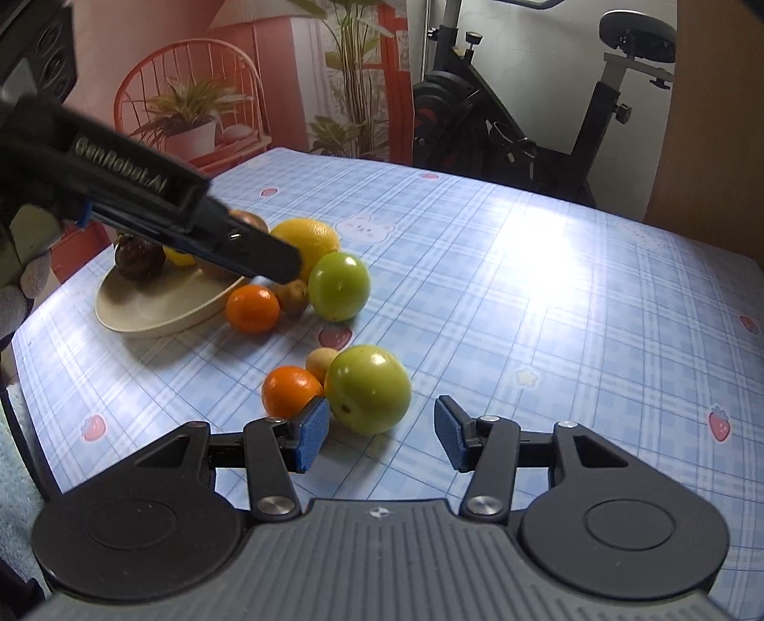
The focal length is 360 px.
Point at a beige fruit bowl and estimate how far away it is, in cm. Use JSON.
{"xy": [181, 296], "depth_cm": 30.8}
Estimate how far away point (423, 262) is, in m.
0.325
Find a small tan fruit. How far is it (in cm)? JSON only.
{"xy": [292, 294], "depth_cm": 26.8}
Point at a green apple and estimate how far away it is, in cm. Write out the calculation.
Pixel: (367, 387)
Opposite edges: (349, 348), (387, 430)
Span in pixels = sqrt((387 - 349)^2 + (430 - 348)^2) = 90 px
Real span: about 4.8 cm
Depth = focal length * real span / span in pixels = 360 * 4.8 / 90 = 19.2 cm
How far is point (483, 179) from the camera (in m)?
1.133
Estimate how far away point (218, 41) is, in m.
0.634
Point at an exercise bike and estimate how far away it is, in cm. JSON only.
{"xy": [465, 132], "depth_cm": 104.9}
